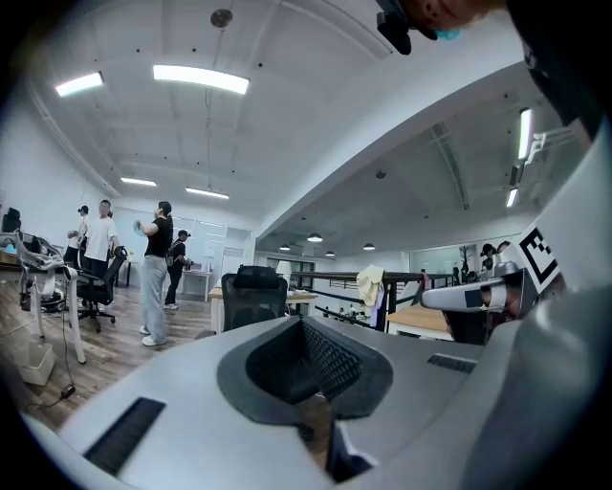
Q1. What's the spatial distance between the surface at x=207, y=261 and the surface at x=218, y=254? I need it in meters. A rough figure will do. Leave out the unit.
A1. 0.4

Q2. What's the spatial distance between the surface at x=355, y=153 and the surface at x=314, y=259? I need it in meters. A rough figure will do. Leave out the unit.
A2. 6.5

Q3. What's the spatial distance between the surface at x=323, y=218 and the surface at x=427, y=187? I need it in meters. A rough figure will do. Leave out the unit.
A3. 3.4

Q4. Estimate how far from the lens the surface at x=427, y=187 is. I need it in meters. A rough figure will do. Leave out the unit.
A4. 2.7

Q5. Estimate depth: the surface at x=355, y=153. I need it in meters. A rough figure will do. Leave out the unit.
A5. 1.3

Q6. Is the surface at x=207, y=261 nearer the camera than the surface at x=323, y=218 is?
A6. yes

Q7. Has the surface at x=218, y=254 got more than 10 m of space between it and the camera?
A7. no

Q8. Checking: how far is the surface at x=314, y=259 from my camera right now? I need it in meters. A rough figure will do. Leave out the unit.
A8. 7.6

